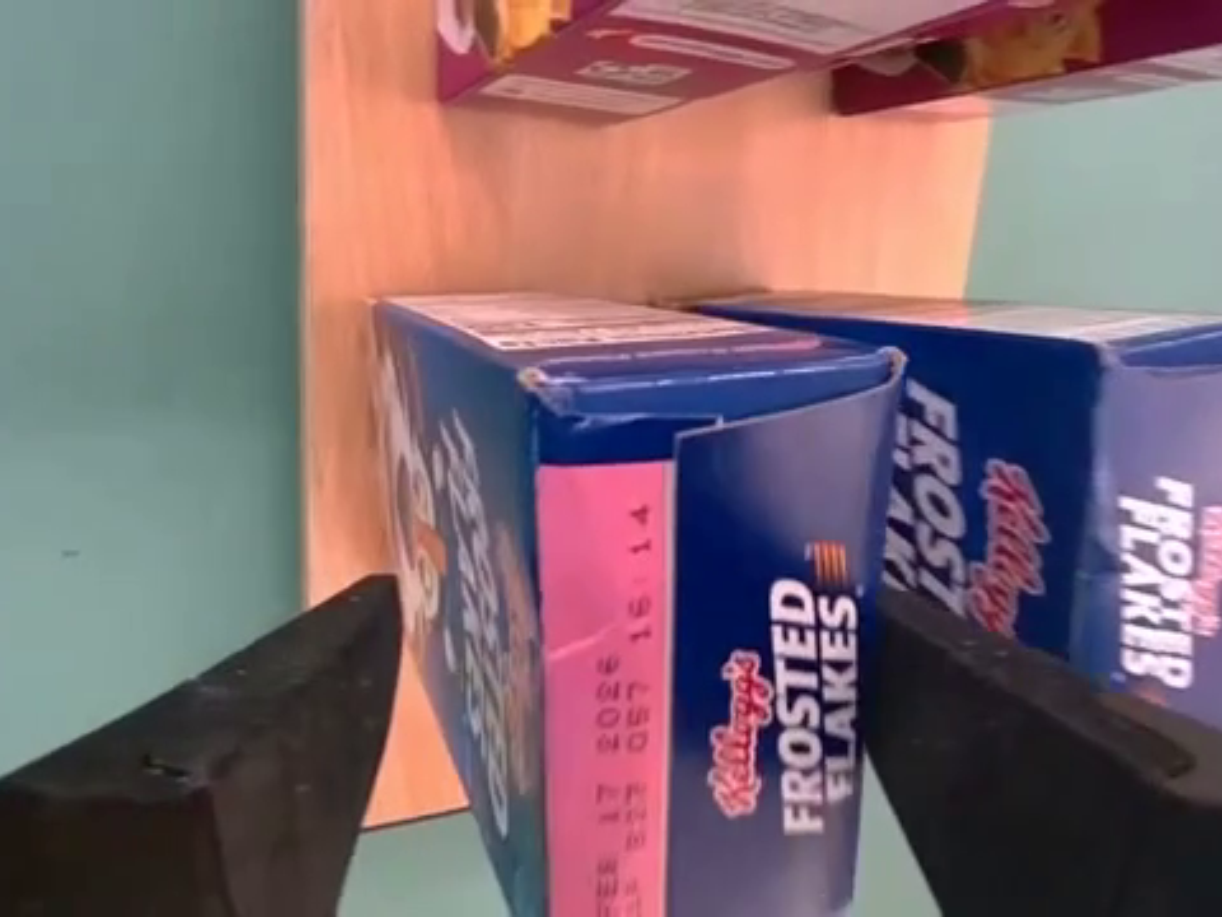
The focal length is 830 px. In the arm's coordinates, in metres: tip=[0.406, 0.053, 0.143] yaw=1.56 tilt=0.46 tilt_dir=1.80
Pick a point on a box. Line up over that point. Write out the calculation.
Box: at (668, 612)
Where the gripper would land: (623, 610)
Gap right in the picture ≈ -0.010 m (measured in the arm's xy plane; from this camera angle, the point appears right of the landing spot)
Gap up in the picture ≈ 0.011 m
Picture right, in the arm's axes = (cos(yaw), sin(yaw)) = (cos(1.56), sin(1.56)) = (0.011, 1.000)
Picture up, in the arm's axes = (-sin(yaw), cos(yaw)) = (-1.000, 0.011)
Move = gap right · picture right + gap up · picture up = -0.010 · (0.011, 1.000) + 0.011 · (-1.000, 0.011) = (-0.011, -0.010) m
Target = tip + move = (0.406, 0.053) + (-0.011, -0.010) = (0.395, 0.043) m
Distance to move = √((-0.011)² + (-0.010)²) = 0.015 m
Lined up before moving (within 0.02 m)? 0.015 < 0.02, so yes
